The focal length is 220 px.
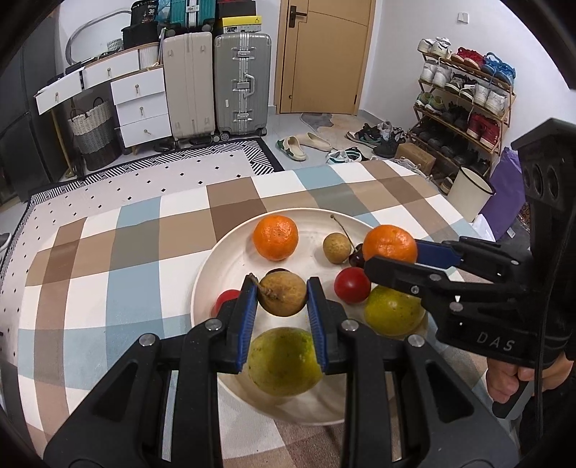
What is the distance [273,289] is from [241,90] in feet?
4.506

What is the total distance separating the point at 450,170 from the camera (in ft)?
3.583

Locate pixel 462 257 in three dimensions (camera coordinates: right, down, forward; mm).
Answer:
(136, 24, 124)

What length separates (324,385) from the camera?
0.132 meters

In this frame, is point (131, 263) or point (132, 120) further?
point (132, 120)

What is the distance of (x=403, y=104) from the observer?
1527mm

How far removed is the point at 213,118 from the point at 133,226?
126.9 centimetres

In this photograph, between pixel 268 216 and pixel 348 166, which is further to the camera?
pixel 348 166

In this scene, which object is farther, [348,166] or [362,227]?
[348,166]

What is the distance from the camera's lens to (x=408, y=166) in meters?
1.101

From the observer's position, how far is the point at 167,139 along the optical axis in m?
1.258

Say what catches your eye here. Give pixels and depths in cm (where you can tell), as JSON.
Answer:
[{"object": "white bin", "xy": [470, 193], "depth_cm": 80.4}, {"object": "shoe rack", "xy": [468, 104]}, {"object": "brown longan", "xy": [284, 293], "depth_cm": 10.8}, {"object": "patterned rug", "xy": [162, 169], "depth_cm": 110.3}, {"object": "checked table", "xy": [108, 252], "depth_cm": 19.8}]

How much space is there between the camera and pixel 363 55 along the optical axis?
5.216 feet

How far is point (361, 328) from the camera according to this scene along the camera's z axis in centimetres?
7.5

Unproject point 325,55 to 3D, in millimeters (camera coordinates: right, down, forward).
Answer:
(395, -1524, 1530)

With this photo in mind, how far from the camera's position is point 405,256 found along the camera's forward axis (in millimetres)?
128

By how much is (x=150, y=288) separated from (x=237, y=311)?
0.140 metres

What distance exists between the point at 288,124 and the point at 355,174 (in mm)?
1499
